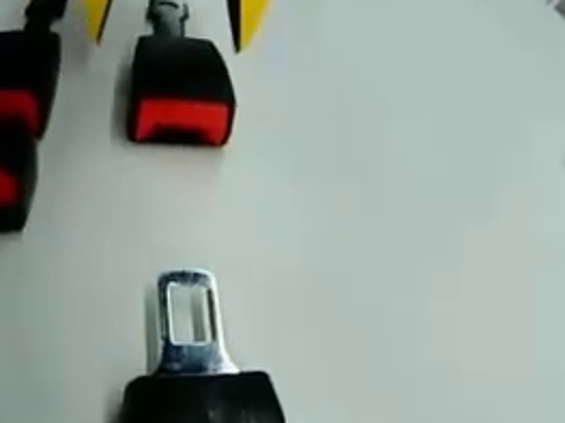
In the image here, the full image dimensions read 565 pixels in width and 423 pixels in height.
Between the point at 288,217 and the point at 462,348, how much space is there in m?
0.113

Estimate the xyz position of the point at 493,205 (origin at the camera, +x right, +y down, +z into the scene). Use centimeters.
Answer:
(15.0, -0.5, 29.7)

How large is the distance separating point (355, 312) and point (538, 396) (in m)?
0.128

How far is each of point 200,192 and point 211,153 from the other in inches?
1.10

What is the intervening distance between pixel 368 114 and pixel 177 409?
238 mm

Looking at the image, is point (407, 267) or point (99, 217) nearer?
point (99, 217)

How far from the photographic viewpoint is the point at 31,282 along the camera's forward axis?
0.161 m

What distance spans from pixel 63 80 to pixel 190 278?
0.150 meters

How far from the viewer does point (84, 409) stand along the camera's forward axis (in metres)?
0.140

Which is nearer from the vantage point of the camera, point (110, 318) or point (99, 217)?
point (110, 318)

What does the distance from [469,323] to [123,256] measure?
0.179 metres

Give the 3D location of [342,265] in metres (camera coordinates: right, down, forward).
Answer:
(0.030, 0.025, 0.219)

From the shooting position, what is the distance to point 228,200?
22.0cm

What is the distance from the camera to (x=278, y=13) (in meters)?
0.366

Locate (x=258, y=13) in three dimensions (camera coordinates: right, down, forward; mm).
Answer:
(-8, -108, 235)

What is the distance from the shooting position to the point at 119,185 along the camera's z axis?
204mm

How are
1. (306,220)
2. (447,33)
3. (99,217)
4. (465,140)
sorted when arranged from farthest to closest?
(447,33) > (465,140) > (306,220) > (99,217)

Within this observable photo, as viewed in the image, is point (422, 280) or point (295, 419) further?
point (422, 280)

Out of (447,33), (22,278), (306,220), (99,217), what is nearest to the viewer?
(22,278)

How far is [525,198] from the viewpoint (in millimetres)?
320

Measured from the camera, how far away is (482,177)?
312mm

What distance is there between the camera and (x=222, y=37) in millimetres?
314

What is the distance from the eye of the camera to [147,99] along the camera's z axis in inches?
8.11
